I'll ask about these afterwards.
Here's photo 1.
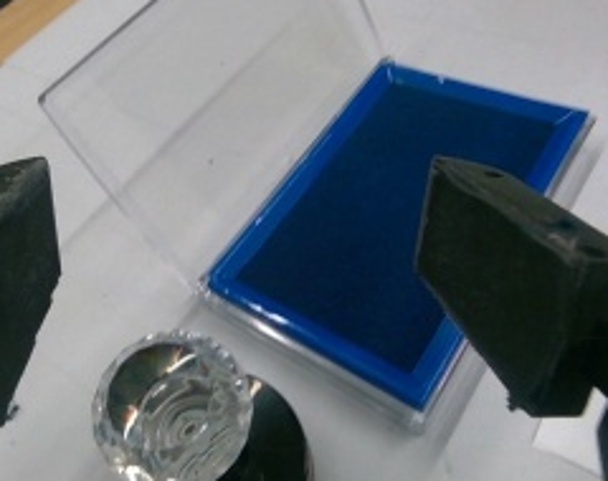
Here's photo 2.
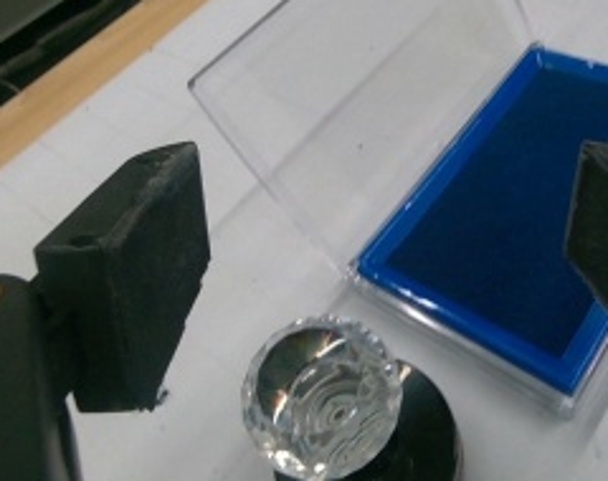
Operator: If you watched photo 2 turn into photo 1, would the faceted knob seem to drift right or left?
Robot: left
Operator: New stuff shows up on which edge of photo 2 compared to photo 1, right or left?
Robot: left
